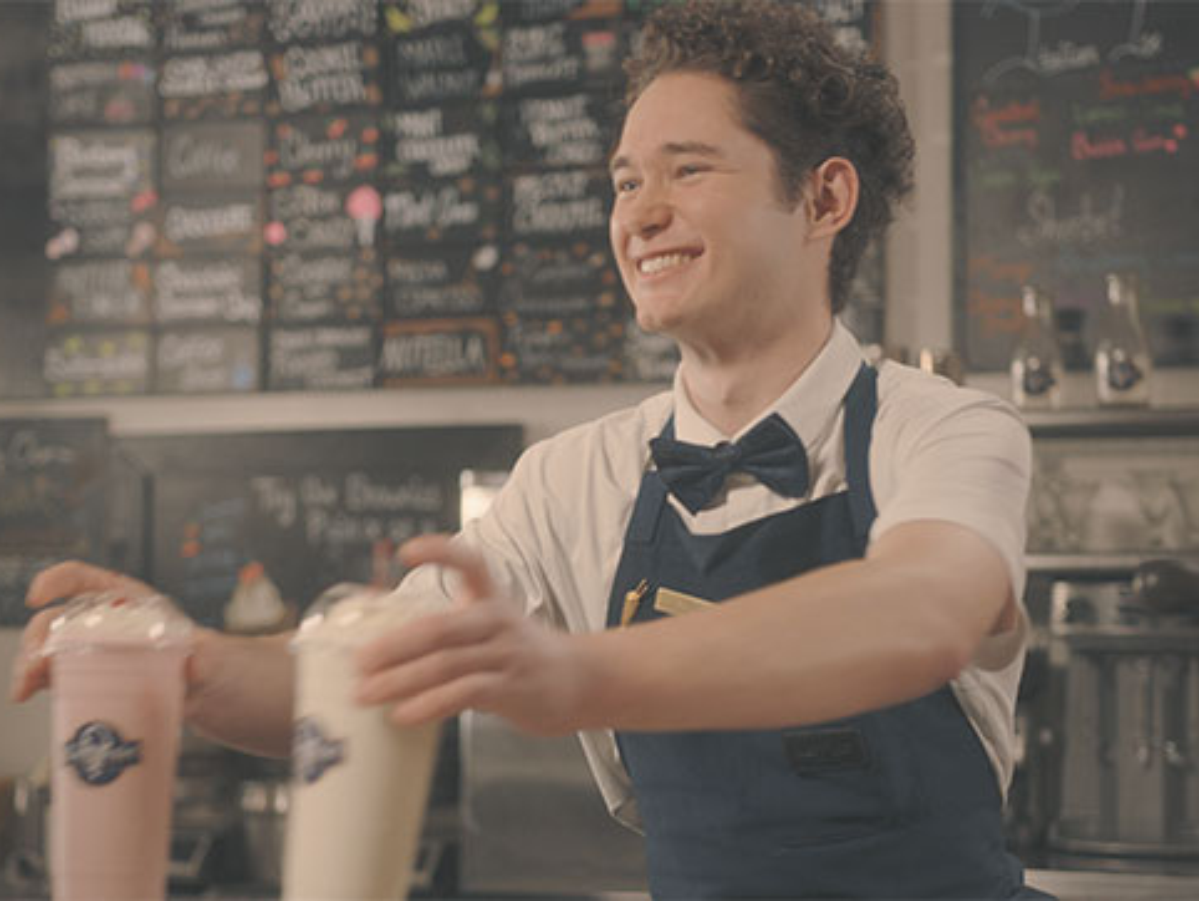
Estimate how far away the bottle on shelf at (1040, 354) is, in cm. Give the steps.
Edges: (1039, 289), (1029, 408)
Physical size ≈ 23.8 cm
Size in pixels = √((1039 - 1029)² + (408 - 289)²) = 119 px
Focal length ≈ 1760 px
Distance from the camera = focal length · physical size / size in pixels = 1760 · 23.8 / 119 = 352.0 cm
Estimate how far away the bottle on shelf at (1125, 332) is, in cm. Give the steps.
Edges: (1122, 274), (1122, 405)
Physical size ≈ 25.8 cm
Size in pixels = 405 - 274 = 131 px
Distance from the camera = focal length · physical size / size in pixels = 1760 · 25.8 / 131 = 346.6 cm
